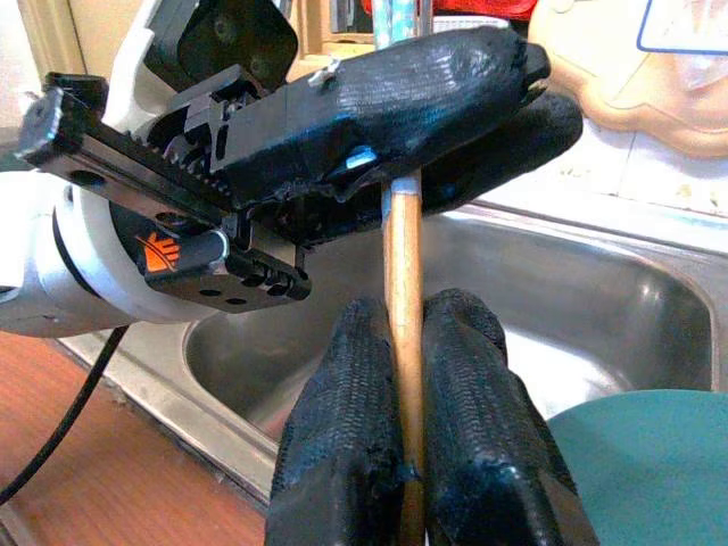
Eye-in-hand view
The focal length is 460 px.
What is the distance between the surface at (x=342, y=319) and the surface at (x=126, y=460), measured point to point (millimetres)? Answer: Approximately 200 mm
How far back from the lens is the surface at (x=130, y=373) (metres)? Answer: Approximately 0.281 m
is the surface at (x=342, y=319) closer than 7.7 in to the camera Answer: Yes
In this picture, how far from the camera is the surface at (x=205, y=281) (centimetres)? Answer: Approximately 11.5 cm
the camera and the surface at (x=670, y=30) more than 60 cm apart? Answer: No
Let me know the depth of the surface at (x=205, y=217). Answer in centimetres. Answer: Approximately 10.4 cm
